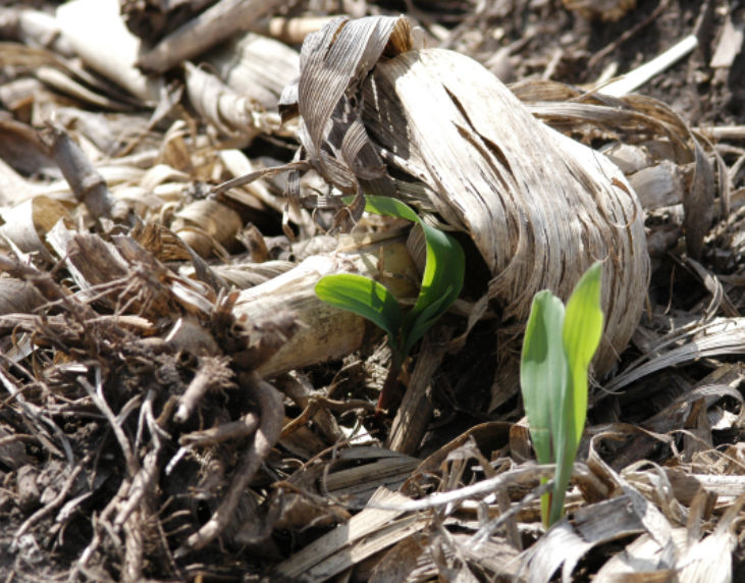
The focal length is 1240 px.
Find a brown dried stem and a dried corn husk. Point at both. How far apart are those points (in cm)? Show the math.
Brown dried stem: at (246, 462), depth ≈ 34.0 cm
Dried corn husk: at (473, 167), depth ≈ 38.1 cm
Difference across the image ≈ 10.7 cm
Depth difference = 38.1 − 34.0 = 4.1 cm
Distance = √(difference across the image² + depth difference²) = √(10.7² + 4.1²) = 11.5 cm
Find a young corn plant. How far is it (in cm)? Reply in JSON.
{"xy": [561, 377], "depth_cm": 33.1}
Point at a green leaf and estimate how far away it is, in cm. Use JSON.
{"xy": [577, 377], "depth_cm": 32.1}
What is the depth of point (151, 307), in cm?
35.8
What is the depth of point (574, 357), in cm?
31.8
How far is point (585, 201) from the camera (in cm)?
38.6
